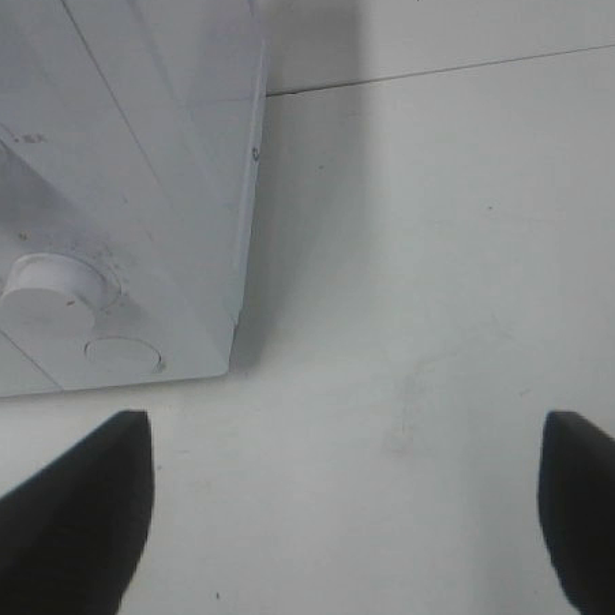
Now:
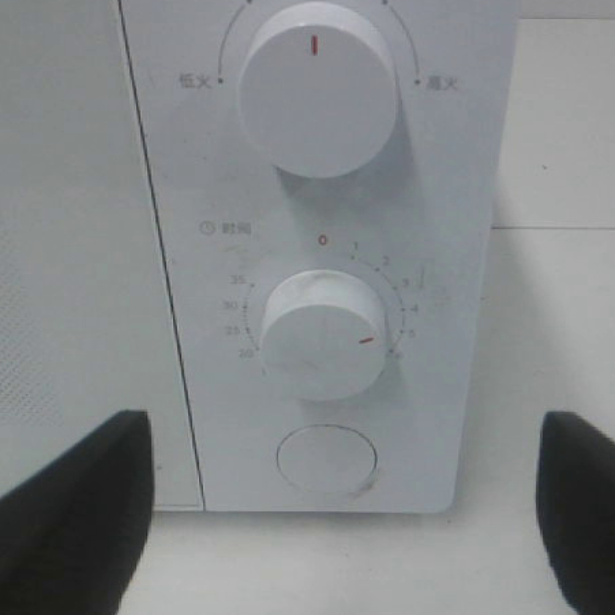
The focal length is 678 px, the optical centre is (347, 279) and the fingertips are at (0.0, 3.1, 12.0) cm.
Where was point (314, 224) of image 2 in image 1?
[9, 229]
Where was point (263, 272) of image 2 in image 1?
out of view
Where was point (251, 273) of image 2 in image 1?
out of view
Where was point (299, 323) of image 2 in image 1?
[22, 298]
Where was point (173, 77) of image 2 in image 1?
out of view
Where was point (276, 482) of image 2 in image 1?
[98, 370]
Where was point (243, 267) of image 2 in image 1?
out of view
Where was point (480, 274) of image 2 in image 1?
[150, 242]
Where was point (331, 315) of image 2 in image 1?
[36, 293]
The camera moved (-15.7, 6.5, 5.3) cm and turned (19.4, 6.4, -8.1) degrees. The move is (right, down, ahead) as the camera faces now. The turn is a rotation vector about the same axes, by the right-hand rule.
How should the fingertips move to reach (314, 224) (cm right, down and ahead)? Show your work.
Same point in image 1: (9, 229)
Lens distortion: small
With the camera's turn undone = (9, 229) rotated by (-19.4, -6.4, 8.1) degrees = (-106, 408)
Parallax in x = -106 - 314 = -420 px
Pixels from centre = -106 - 347 = -453 px
Depth = (focal length * move right - pixels from centre * move ahead) / parallax = (678 * (-15.7) - (-453) * 5.3) / (-420) = (-10644.6 - (-2400.9)) / (-420) = -8243.7 / (-420) = 19.6 cm
Right of the camera = (x - centre x) * depth / focal length = (314 - 347) * 19.6 / 678 = -1.0 cm
Down from the camera = (y - centre y) * depth / focal length = (224 - 279) * 19.6 / 678 = -1.6 cm
Offset = (right, down, depth) - fingertips = (-1.0, -1.6, 19.6) - (0.0, 3.1, 12.0) = (-1.0, -4.7, 7.6) cm
Between the fingers? no
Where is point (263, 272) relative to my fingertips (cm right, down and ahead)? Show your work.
Same point in image 1: out of view, so can't triangulate
Depth: about 20.8 cm
Right of the camera = (x - centre x) * depth / focal length = (263 - 347) * 20.8 / 678 = -2.6 cm
Down from the camera = (y - centre y) * depth / focal length = (272 - 279) * 20.8 / 678 = -0.2 cm
Offset = (right, down, depth) - fingertips = (-2.6, -0.2, 20.8) - (0.0, 3.1, 12.0) = (-2.6, -3.3, 8.8) cm
Between the fingers? no
